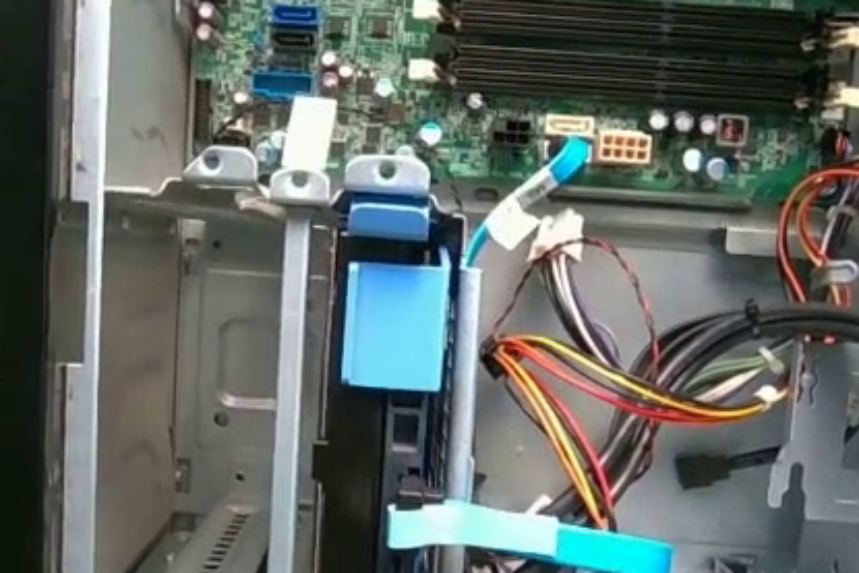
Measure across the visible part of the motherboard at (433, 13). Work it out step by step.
True span ≈ 23.4 cm
Edge pixels: (195, 13), (855, 13)
Apparent span = 855 - 195 = 660 px
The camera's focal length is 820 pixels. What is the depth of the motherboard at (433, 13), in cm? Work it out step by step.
Depth = focal length × true span / apparent span = 820 × 23.4 / 660 = 29.1 cm
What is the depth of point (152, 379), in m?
0.285
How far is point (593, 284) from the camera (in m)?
0.319
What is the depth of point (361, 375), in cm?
17.0
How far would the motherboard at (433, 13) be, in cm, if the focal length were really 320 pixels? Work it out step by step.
Depth = focal length × true span / apparent span = 320 × 23.4 / 660 = 11.3 cm
